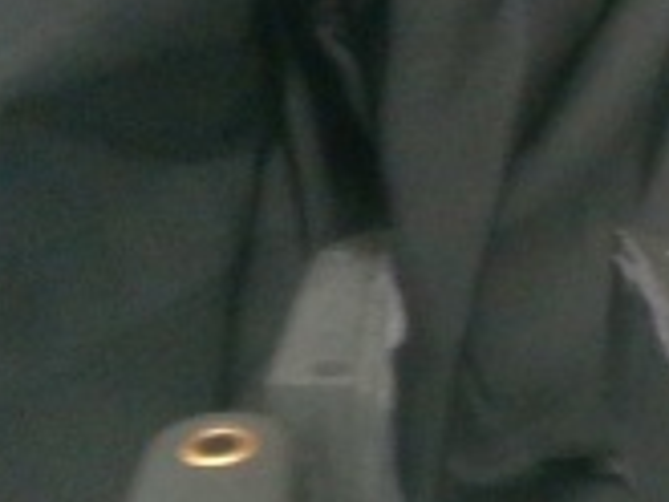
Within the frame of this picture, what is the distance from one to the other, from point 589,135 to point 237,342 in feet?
0.219

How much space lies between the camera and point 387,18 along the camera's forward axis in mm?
129

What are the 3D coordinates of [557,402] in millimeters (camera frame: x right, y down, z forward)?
(33, 22, 127)

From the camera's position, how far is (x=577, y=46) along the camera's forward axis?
152mm

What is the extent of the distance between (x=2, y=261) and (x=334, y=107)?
5.1cm

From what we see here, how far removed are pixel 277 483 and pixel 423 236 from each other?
0.060 metres

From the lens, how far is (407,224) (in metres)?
0.120

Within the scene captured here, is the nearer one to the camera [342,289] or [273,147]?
[342,289]

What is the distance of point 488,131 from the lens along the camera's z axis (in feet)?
0.408

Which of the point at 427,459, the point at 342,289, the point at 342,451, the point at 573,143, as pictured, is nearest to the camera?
the point at 342,451

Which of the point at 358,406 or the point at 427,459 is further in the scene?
the point at 427,459

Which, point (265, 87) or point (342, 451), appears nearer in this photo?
point (342, 451)

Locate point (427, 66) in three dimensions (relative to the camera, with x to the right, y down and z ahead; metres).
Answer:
(0.013, -0.026, 0.123)

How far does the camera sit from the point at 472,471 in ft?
0.412

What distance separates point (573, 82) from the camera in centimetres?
14.7

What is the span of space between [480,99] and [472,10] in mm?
13

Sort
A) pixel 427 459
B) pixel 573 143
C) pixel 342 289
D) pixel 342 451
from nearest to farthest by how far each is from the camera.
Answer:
1. pixel 342 451
2. pixel 342 289
3. pixel 427 459
4. pixel 573 143

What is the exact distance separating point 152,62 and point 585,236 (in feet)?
0.231

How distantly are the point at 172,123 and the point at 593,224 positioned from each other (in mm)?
67

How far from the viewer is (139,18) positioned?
11.6 centimetres

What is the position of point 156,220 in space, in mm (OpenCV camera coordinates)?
(-24, -4, 123)

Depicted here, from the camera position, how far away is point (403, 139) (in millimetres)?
122

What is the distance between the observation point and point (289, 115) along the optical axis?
0.429 ft
